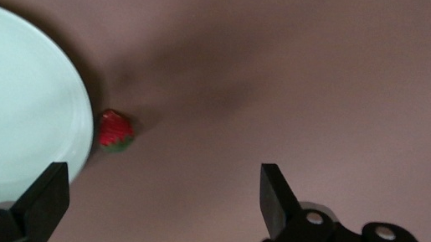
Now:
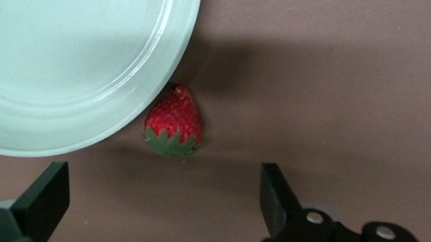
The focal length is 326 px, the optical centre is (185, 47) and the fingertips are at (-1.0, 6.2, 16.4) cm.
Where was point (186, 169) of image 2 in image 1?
[139, 148]
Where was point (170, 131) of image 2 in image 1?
[112, 140]
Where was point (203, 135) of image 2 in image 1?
[134, 127]
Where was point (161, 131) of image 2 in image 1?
[109, 143]
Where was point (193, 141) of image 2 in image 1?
[128, 136]
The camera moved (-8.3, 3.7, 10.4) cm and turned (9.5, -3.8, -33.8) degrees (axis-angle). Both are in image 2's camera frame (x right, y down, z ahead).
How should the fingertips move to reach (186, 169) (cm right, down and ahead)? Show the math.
Same point in image 1: (139, 148)
Lens distortion: small
Corrected for the turn = (139, 148) rotated by (-9.5, 3.8, 33.8) degrees = (91, 166)
Parallax in x = 91 - 186 = -95 px
Pixels from centre = 91 - 185 = -94 px
Depth = (focal length * move right - pixels from centre * move ahead) / parallax = (326 * (-8.3) - (-94) * 10.4) / (-95) = (-2705.8 - (-977.6)) / (-95) = -1728.2 / (-95) = 18.2 cm
Right of the camera = (x - centre x) * depth / focal length = (186 - 185) * 18.2 / 326 = 0.1 cm
Down from the camera = (y - centre y) * depth / focal length = (169 - 47) * 18.2 / 326 = 6.8 cm
Offset = (right, down, depth) - fingertips = (0.1, 6.8, 18.2) - (-1.0, 6.2, 16.4) = (1.1, 0.6, 1.8) cm
Would closing now pinch that exact spot? no
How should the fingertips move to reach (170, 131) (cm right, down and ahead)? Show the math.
Same point in image 1: (112, 140)
Lens distortion: small
Corrected for the turn = (112, 140) rotated by (-9.5, 3.8, 33.8) degrees = (74, 143)
Parallax in x = 74 - 170 = -96 px
Pixels from centre = 74 - 185 = -111 px
Depth = (focal length * move right - pixels from centre * move ahead) / parallax = (326 * (-8.3) - (-111) * 10.4) / (-96) = (-2705.8 - (-1154.4)) / (-96) = -1551.4 / (-96) = 16.2 cm
Right of the camera = (x - centre x) * depth / focal length = (170 - 185) * 16.2 / 326 = -0.7 cm
Down from the camera = (y - centre y) * depth / focal length = (131 - 47) * 16.2 / 326 = 4.2 cm
Offset = (right, down, depth) - fingertips = (-0.7, 4.2, 16.2) - (-1.0, 6.2, 16.4) = (0.3, -2.0, -0.2) cm
Would closing now pinch that exact spot? no
